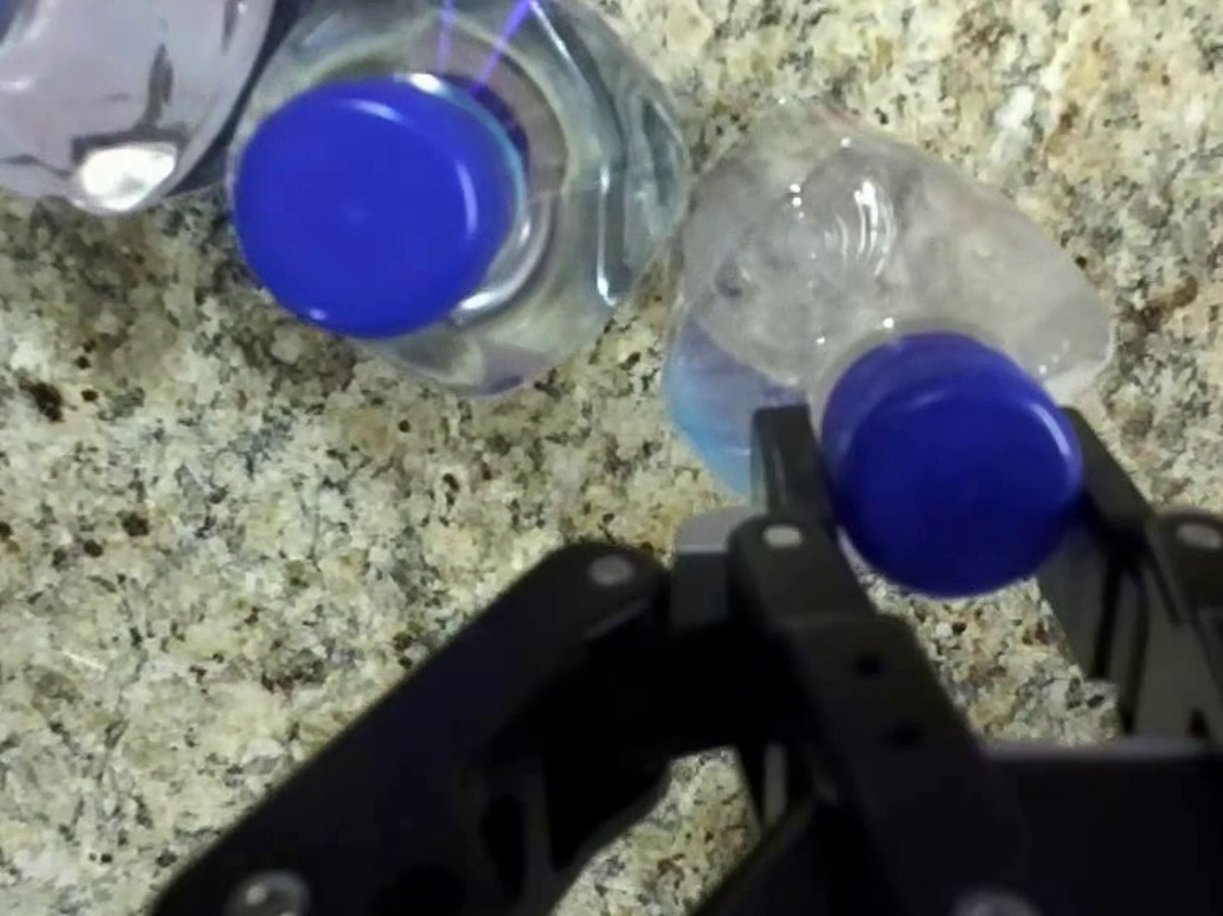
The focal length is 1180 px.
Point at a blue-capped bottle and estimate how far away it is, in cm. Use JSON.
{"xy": [462, 155], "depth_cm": 13.4}
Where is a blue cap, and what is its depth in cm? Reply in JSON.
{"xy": [947, 439], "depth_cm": 13.9}
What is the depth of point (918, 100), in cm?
30.5
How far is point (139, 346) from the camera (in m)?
0.32
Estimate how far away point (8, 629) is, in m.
0.34
